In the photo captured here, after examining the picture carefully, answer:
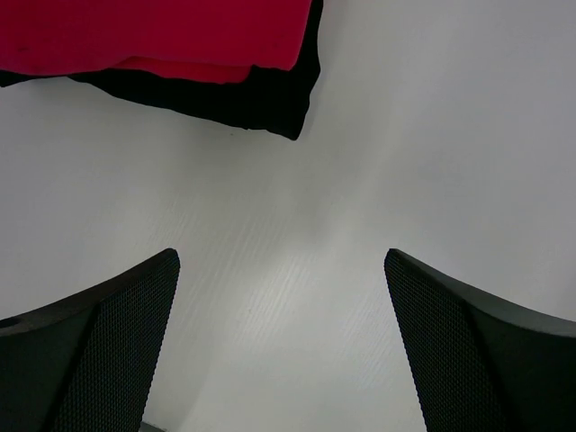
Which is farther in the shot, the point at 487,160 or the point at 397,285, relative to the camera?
the point at 487,160

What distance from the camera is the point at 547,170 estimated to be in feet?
1.099

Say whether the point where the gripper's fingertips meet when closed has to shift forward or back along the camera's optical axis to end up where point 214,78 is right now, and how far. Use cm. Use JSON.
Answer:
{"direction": "forward", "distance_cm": 10.0}

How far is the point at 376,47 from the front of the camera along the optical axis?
319 millimetres

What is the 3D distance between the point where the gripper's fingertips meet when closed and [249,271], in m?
0.189

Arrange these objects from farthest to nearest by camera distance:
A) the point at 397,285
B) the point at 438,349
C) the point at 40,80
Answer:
the point at 40,80
the point at 397,285
the point at 438,349

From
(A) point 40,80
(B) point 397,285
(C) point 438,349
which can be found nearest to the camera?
(C) point 438,349

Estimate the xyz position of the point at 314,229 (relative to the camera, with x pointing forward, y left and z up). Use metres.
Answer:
(0.331, -0.024, -0.010)

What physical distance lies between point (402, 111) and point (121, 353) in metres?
0.304

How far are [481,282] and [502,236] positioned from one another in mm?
49

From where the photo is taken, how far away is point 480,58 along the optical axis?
32.3 cm

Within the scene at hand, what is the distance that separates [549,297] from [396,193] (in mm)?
188

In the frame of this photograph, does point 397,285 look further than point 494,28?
No

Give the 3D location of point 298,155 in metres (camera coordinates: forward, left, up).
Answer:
(0.324, -0.009, 0.057)

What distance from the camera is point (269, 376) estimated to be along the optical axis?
342mm

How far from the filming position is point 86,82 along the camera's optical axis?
0.290 metres

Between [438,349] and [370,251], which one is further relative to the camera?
[370,251]

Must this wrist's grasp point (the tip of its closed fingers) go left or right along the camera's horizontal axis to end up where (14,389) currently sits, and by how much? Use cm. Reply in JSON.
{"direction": "left", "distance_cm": 4.5}

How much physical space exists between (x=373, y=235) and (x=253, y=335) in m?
0.149

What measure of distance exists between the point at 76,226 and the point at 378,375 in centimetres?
32.1

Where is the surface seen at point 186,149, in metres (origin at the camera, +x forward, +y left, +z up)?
(0.320, 0.093, 0.062)

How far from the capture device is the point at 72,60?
9.33 inches

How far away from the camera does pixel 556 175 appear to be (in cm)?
33.6

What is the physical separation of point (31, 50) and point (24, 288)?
0.697 feet

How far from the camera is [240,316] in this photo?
336mm

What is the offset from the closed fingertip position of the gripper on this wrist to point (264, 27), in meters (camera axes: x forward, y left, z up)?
(0.075, 0.012, 0.140)

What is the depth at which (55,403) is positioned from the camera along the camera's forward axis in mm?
72
